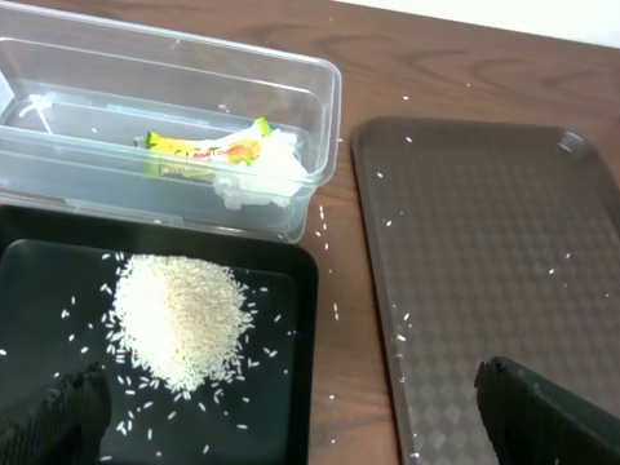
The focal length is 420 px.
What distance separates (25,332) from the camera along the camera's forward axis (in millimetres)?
308

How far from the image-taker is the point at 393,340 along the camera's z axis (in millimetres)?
358

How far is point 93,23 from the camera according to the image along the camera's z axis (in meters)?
0.345

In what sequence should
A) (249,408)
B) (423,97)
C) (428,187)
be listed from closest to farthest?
(249,408)
(428,187)
(423,97)

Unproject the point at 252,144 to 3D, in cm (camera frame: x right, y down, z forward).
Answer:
(-5.7, -8.6, 40.8)

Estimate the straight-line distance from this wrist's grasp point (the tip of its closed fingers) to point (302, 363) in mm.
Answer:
243

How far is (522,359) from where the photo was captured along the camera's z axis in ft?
1.218

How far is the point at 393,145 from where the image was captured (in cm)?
46.7

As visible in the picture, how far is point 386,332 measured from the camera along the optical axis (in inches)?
14.08

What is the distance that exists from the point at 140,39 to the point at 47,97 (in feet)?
0.456

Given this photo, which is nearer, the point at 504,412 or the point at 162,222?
the point at 504,412

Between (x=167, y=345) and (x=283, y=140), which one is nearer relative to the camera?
(x=167, y=345)

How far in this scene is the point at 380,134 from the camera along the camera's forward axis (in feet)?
1.538

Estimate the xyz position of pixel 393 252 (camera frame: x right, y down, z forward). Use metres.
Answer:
(0.078, 0.019, 0.401)

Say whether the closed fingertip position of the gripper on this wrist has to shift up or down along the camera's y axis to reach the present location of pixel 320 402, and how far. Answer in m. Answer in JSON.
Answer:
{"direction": "down", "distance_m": 0.098}

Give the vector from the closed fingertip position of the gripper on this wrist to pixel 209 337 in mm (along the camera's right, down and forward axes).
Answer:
(-74, 49, 234)

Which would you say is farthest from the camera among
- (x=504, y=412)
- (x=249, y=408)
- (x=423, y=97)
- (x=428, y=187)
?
(x=423, y=97)

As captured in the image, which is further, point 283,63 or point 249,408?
point 283,63

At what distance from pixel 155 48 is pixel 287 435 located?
33.8 centimetres

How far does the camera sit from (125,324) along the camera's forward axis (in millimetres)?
324

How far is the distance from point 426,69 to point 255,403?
1.488 feet

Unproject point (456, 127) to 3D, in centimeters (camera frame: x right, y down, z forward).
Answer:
(16.6, -12.0, 48.5)

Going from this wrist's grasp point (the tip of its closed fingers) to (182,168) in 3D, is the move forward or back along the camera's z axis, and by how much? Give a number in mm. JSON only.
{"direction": "forward", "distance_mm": 205}

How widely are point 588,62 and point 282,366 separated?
61.5 centimetres

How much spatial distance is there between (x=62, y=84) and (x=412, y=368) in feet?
1.395

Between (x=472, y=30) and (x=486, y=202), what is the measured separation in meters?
0.301

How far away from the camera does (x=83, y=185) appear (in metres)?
0.336
